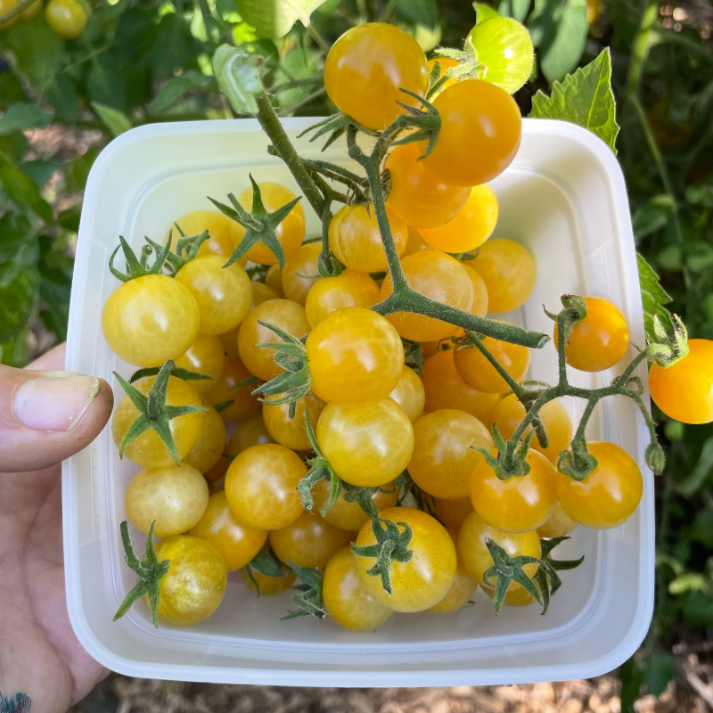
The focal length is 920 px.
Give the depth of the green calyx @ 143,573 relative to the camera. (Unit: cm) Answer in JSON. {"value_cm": 22.8}
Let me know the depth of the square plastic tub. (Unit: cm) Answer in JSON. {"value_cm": 24.5}
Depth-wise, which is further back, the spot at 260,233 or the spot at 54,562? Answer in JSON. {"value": "spot at 54,562"}
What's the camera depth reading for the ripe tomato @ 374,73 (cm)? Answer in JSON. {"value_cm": 20.2}
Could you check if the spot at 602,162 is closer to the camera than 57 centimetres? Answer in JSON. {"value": true}
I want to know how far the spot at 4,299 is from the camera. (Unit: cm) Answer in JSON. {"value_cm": 25.7}
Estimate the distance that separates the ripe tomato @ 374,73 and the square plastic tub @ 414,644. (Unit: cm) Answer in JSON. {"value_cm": 14.5}
